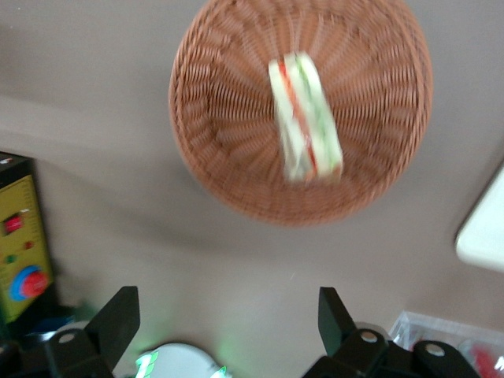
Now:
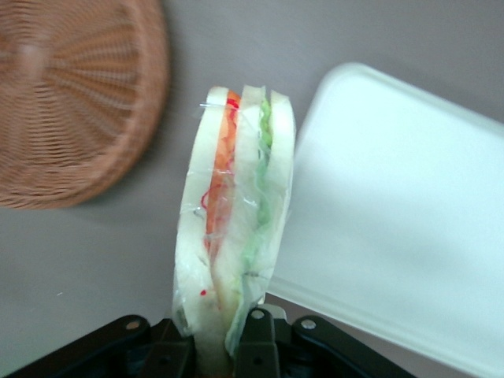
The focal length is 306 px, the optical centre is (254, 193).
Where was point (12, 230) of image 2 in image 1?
[260, 233]
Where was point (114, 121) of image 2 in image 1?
[359, 146]
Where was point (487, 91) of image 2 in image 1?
out of view
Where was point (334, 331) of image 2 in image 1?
on the gripper
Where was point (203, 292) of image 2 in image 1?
moved
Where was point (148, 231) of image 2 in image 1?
[373, 224]
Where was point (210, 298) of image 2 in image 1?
moved
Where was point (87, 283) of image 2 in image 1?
[317, 265]
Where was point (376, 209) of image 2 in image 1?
out of view
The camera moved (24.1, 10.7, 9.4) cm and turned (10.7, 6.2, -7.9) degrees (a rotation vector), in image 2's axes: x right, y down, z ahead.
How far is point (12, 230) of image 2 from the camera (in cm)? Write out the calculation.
Match in image 1: (260, 233)
Lens distortion: small
Without the rotation = (260, 233) rotated by (-10.7, -6.2, 7.9) degrees = (216, 292)
Parallax in x = 216 − 12 = 204 px
Pixels from centre = 216 − 254 = -38 px
Depth = (focal length × move right − pixels from centre × move ahead) / parallax = (306 × 24.1 − (-38) × 9.4) / 204 = (7374.6 − (-357.2)) / 204 = 7731.8 / 204 = 37.9 cm
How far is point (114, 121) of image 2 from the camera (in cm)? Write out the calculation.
Match in image 1: (359, 146)
Lens distortion: small
Without the rotation = (359, 146) rotated by (-10.7, -6.2, 7.9) degrees = (324, 216)
Parallax in x = 324 − 114 = 210 px
Pixels from centre = 324 − 254 = 70 px
Depth = (focal length × move right − pixels from centre × move ahead) / parallax = (306 × 24.1 − 70 × 9.4) / 210 = (7374.6 − 658) / 210 = 6716.6 / 210 = 32.0 cm
